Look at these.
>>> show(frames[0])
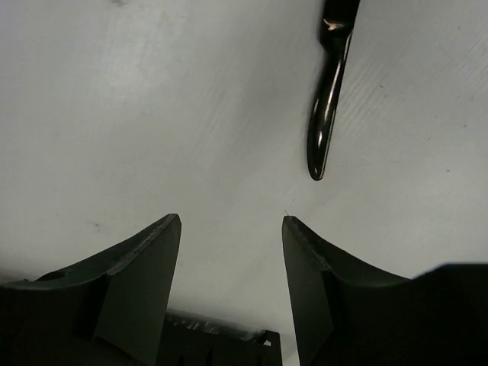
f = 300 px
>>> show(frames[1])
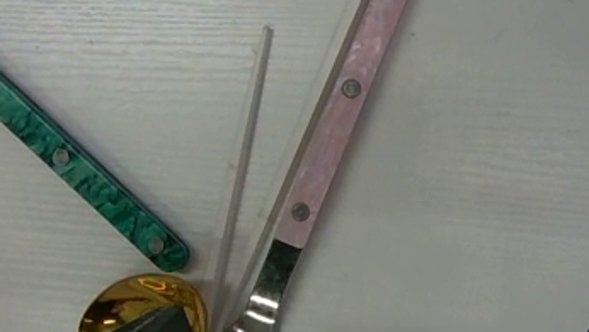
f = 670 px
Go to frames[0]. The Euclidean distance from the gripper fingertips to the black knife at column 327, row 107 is 4 in.
